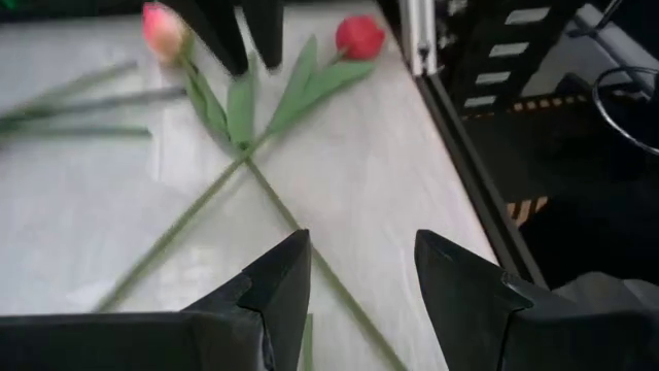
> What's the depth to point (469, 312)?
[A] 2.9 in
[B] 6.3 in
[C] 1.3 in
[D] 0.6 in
[A] 2.9 in
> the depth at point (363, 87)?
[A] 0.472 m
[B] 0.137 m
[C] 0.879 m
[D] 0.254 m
[D] 0.254 m
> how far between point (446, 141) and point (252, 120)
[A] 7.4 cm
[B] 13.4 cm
[B] 13.4 cm
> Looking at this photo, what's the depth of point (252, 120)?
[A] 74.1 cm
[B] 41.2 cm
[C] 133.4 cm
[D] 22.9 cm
[D] 22.9 cm
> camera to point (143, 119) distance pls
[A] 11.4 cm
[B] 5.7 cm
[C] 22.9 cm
[C] 22.9 cm
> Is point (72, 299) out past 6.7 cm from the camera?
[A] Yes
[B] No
[A] Yes
